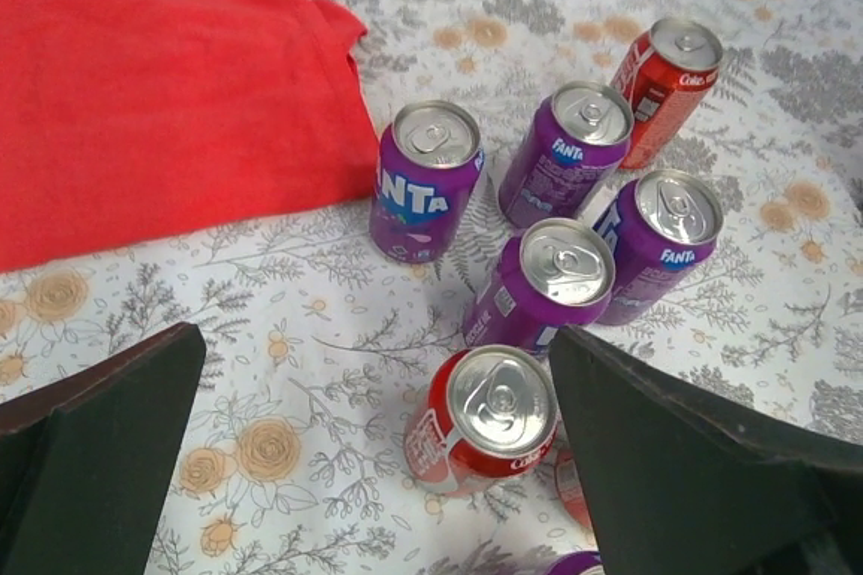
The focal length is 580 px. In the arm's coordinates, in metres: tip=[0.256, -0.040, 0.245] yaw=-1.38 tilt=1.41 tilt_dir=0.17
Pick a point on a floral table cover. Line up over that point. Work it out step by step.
Floral table cover: at (297, 513)
Going straight down, the gripper lands at: (340, 489)
Error right in the image ≈ -0.025 m
Error up in the image ≈ -0.014 m
Image right, in the arm's axes = (cos(yaw), sin(yaw)) = (cos(-1.38), sin(-1.38)) = (0.190, -0.982)
Image up, in the arm's axes = (-sin(yaw), cos(yaw)) = (0.982, 0.190)
Move = error right × image right + error up × image up = -0.025 × (0.190, -0.982) + (-0.014) × (0.982, 0.190) = (-0.018, 0.022) m
New position = tip + move = (0.256, -0.040) + (-0.018, 0.022) = (0.238, -0.018) m
Length of the move = √((-0.018)² + 0.022²) = 0.028 m
Lined up already (within 0.02 m)? 0.028 ≥ 0.02, so no
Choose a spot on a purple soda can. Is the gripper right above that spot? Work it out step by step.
Purple soda can: at (662, 223)
Going straight down, the gripper lands at: (340, 489)
Error right in the image ≈ 0.177 m
Error up in the image ≈ 0.130 m
Image right, in the arm's axes = (cos(yaw), sin(yaw)) = (cos(-1.38), sin(-1.38)) = (0.190, -0.982)
Image up, in the arm's axes = (-sin(yaw), cos(yaw)) = (0.982, 0.190)
Move = error right × image right + error up × image up = 0.177 × (0.190, -0.982) + 0.130 × (0.982, 0.190) = (0.161, -0.149) m
New position = tip + move = (0.256, -0.040) + (0.161, -0.149) = (0.417, -0.189) m
Length of the move = √(0.161² + (-0.149)²) = 0.219 m
Lined up (within 0.02 m)? 0.219 ≥ 0.02, so no
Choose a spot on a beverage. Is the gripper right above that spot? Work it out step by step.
Beverage: at (669, 69)
Going straight down, the gripper lands at: (340, 489)
Error right in the image ≈ 0.216 m
Error up in the image ≈ 0.262 m
Image right, in the arm's axes = (cos(yaw), sin(yaw)) = (cos(-1.38), sin(-1.38)) = (0.190, -0.982)
Image up, in the arm's axes = (-sin(yaw), cos(yaw)) = (0.982, 0.190)
Move = error right × image right + error up × image up = 0.216 × (0.190, -0.982) + 0.262 × (0.982, 0.190) = (0.298, -0.162) m
New position = tip + move = (0.256, -0.040) + (0.298, -0.162) = (0.554, -0.202) m
Length of the move = √(0.298² + (-0.162)²) = 0.339 m
Lined up (within 0.02 m)? 0.339 ≥ 0.02, so no
